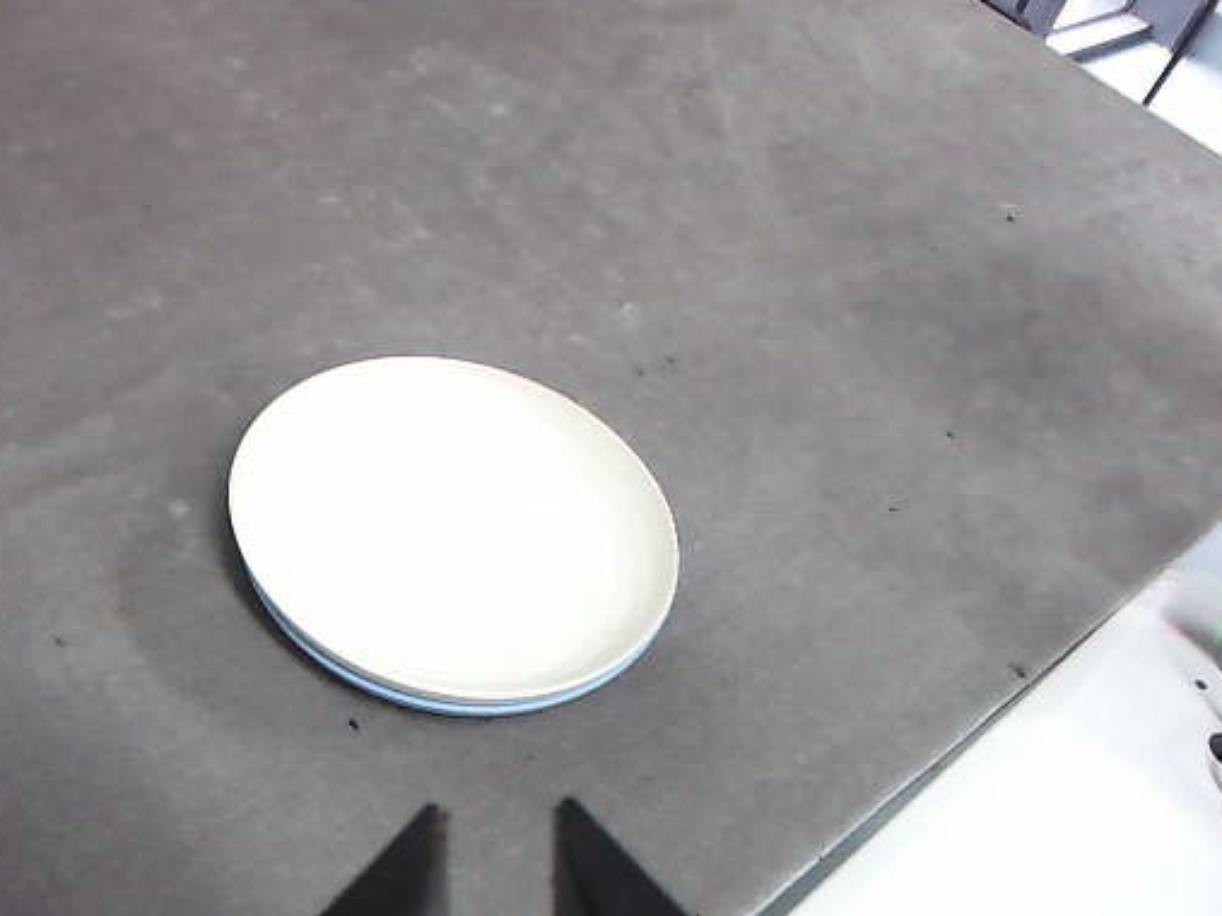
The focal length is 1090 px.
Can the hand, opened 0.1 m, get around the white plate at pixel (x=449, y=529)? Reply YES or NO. NO
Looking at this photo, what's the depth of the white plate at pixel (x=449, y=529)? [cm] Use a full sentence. Measured from the camera, the white plate at pixel (x=449, y=529) is 50.8 cm away.
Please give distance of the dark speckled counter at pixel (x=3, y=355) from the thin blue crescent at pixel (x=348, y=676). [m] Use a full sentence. Measured in 3D, the distance from the dark speckled counter at pixel (x=3, y=355) to the thin blue crescent at pixel (x=348, y=676) is 0.247 m.
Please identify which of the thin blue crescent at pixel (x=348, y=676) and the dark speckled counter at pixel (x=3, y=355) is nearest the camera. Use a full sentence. Depth-wise, of the thin blue crescent at pixel (x=348, y=676) and the dark speckled counter at pixel (x=3, y=355), the nearer is the thin blue crescent.
